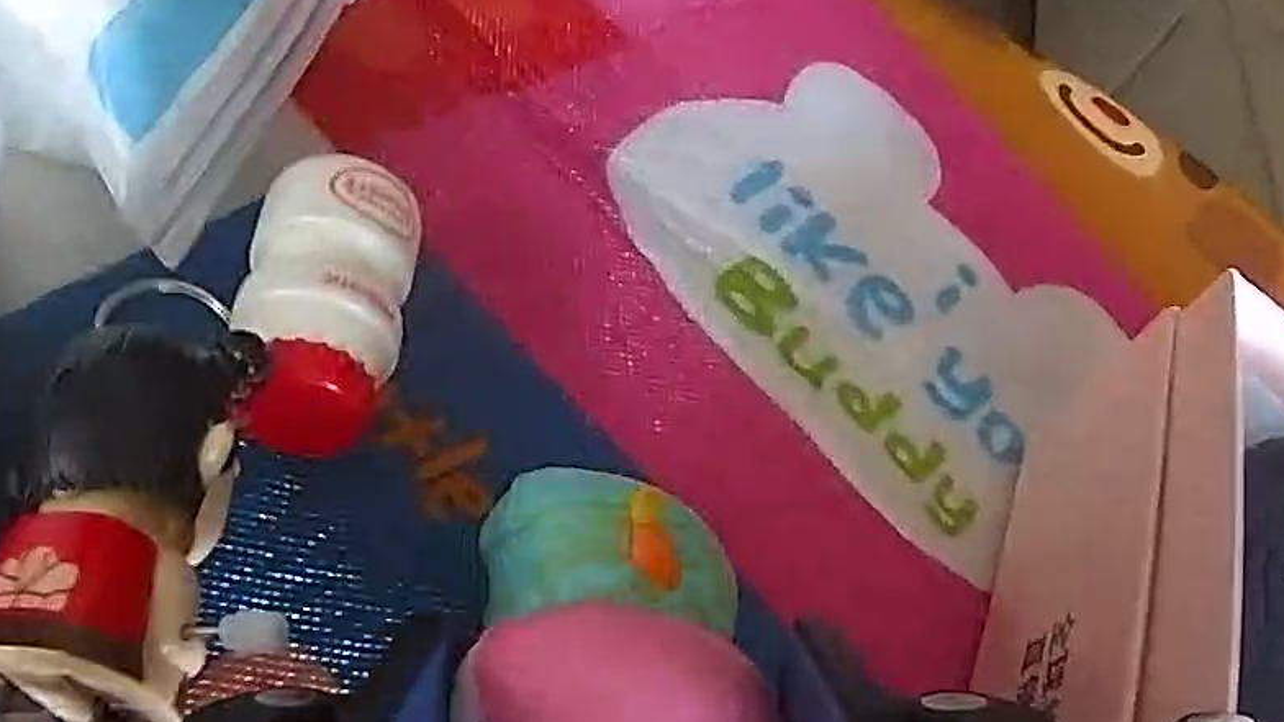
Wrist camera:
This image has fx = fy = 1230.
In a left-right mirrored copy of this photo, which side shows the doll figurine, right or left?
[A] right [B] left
A

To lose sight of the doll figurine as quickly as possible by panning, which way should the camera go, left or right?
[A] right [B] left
A

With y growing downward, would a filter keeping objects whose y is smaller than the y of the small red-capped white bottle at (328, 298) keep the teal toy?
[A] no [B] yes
A

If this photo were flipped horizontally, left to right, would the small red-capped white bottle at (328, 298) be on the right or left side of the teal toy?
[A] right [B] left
A

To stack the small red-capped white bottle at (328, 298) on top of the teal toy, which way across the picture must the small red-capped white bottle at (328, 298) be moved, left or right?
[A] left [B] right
B

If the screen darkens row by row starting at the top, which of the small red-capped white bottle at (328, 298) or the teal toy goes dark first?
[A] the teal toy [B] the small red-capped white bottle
B

